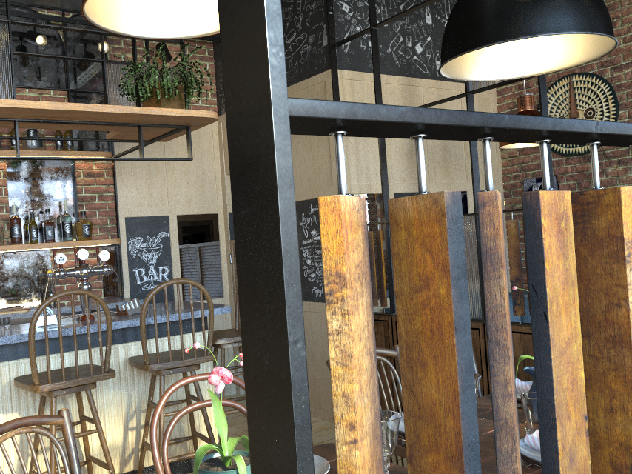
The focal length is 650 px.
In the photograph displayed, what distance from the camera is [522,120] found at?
0.48 m

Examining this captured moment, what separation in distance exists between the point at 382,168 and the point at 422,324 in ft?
12.5

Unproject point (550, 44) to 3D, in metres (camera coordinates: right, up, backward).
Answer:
(0.80, 0.66, -2.29)

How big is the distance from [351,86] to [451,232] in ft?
14.4

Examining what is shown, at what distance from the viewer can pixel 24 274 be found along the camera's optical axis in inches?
191

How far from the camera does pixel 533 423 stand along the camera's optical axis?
6.29 feet

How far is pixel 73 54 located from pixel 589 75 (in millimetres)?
3975

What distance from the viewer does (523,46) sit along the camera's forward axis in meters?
2.33

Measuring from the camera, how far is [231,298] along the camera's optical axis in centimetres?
587

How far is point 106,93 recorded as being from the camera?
440 centimetres

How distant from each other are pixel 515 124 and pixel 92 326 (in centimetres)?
331

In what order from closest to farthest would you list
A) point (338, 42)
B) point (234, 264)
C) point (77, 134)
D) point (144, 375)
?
point (144, 375)
point (338, 42)
point (77, 134)
point (234, 264)

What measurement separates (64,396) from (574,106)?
407 centimetres

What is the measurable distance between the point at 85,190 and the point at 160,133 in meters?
1.20

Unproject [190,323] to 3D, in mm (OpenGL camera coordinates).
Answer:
(-764, -526, -3939)

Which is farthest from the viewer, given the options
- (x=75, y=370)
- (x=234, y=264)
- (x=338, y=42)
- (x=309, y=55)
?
(x=234, y=264)

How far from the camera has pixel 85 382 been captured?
311cm

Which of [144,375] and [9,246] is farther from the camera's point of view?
[9,246]

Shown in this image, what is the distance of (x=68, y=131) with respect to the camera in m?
5.02

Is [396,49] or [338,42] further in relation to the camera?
[396,49]

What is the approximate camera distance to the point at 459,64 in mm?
2293

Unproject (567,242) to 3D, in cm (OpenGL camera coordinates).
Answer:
(21, 0, -55)
